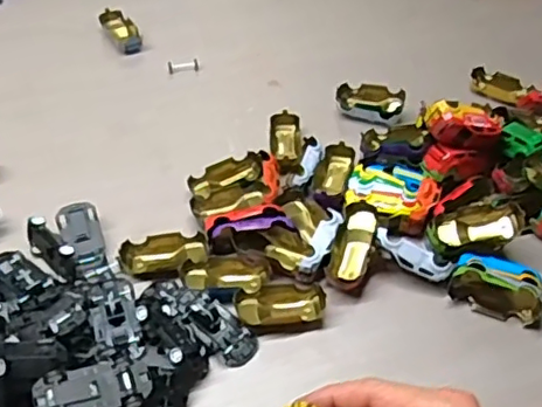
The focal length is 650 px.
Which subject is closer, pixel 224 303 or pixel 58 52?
pixel 224 303

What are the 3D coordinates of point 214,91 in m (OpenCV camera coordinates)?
(-0.055, -0.110, 0.656)

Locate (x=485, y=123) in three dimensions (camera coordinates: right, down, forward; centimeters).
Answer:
(17.6, -6.6, 53.0)

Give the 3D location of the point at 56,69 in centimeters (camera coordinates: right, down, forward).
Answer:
(-21.6, -13.5, 68.1)

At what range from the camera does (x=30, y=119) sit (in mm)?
620

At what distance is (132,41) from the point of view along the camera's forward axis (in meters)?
0.707

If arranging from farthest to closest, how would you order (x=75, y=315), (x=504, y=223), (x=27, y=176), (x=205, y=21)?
(x=205, y=21) > (x=27, y=176) > (x=504, y=223) > (x=75, y=315)

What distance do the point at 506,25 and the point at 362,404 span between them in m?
0.592

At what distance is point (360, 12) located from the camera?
79.2 cm

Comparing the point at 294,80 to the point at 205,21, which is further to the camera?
the point at 205,21

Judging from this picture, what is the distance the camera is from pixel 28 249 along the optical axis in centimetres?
50.8

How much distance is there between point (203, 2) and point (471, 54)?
1.029 feet

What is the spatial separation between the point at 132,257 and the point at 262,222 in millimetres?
101

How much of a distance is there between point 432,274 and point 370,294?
48mm

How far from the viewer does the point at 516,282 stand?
45.8 cm

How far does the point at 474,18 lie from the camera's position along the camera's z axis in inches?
30.77

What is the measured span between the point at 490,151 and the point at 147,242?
29.3cm

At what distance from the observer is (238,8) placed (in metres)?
0.774

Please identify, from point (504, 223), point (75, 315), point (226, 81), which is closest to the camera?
point (75, 315)

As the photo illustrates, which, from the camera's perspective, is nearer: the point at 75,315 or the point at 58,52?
the point at 75,315

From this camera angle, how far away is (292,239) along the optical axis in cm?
50.1

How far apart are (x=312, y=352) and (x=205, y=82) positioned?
12.85 inches

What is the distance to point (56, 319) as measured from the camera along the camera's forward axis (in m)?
0.437
